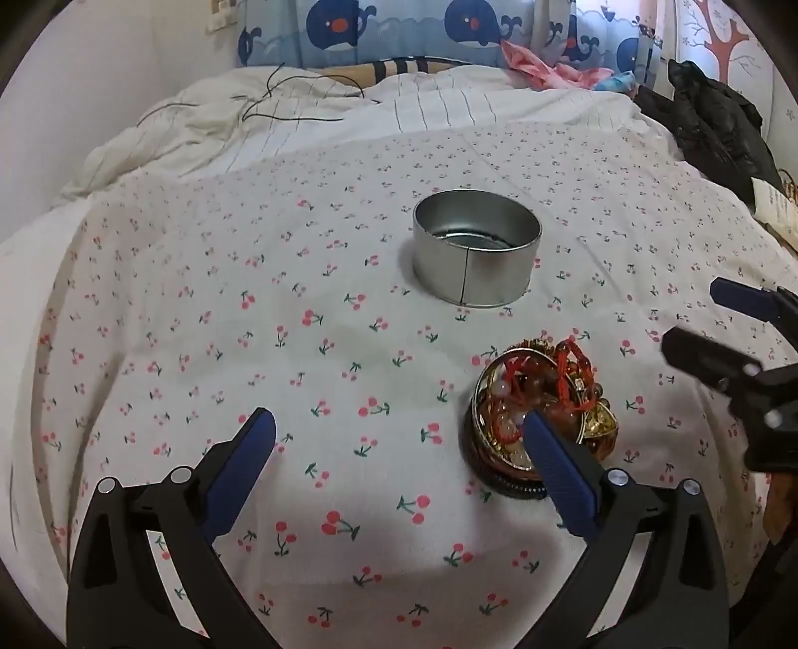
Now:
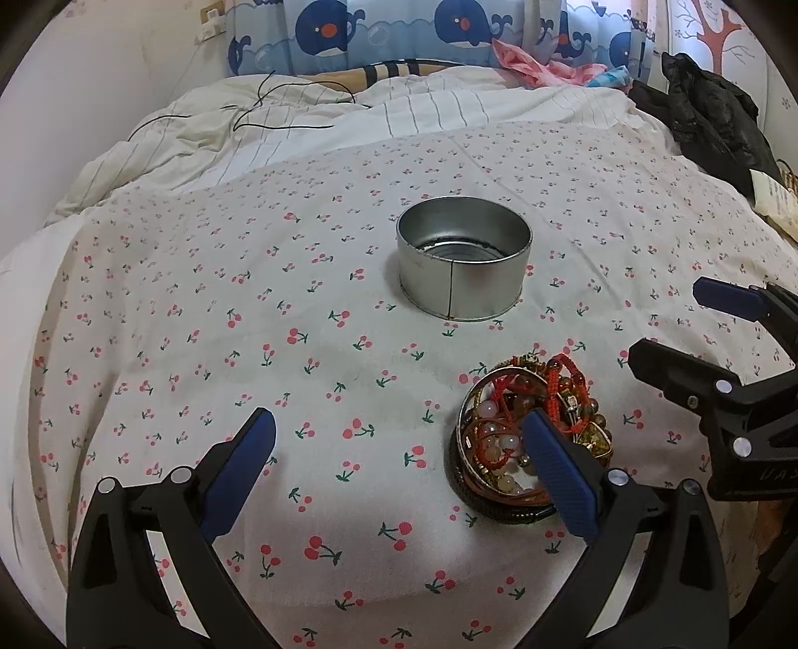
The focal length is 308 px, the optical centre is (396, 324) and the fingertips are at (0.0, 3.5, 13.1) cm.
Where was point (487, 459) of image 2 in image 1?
[500, 435]
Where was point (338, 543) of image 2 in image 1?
[356, 518]
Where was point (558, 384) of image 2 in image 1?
[567, 366]
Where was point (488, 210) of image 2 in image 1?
[499, 204]
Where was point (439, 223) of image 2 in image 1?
[452, 214]
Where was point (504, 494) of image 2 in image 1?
[518, 468]
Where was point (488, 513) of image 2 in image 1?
[502, 488]
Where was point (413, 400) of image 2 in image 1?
[428, 380]
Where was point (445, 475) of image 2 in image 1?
[460, 451]
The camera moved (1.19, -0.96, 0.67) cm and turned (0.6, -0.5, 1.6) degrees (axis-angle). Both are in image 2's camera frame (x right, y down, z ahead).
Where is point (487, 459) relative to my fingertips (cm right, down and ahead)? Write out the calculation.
Match in image 1: (500, 435)
Lens distortion: too large to triangulate
Depth ≈ 13.4 cm
Right of the camera ≈ 4.4 cm
Down from the camera ≈ 6.5 cm
Offset = (right, down, depth) - fingertips = (4.4, 6.5, 13.4) - (0.0, 3.5, 13.1) = (4.4, 3.0, 0.3) cm
Between the fingers? no
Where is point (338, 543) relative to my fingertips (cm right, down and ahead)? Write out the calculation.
Match in image 1: (356, 518)
Lens distortion: too large to triangulate
Depth ≈ 11.4 cm
Right of the camera ≈ -2.7 cm
Down from the camera ≈ 10.1 cm
Offset = (right, down, depth) - fingertips = (-2.7, 10.1, 11.4) - (0.0, 3.5, 13.1) = (-2.7, 6.6, -1.7) cm
Between the fingers? no
